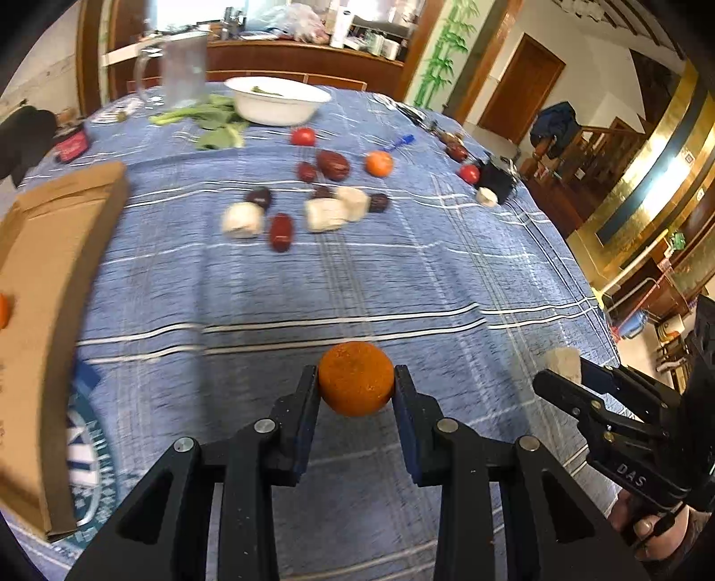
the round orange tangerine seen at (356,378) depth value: 0.105 m.
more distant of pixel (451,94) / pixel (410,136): Pixel (451,94).
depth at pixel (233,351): 0.151 m.
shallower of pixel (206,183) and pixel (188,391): Pixel (188,391).
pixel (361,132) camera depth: 0.353 m.
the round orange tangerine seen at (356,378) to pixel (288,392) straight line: 0.062 m.
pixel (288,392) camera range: 0.148 m.
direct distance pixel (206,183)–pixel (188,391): 0.197 m.
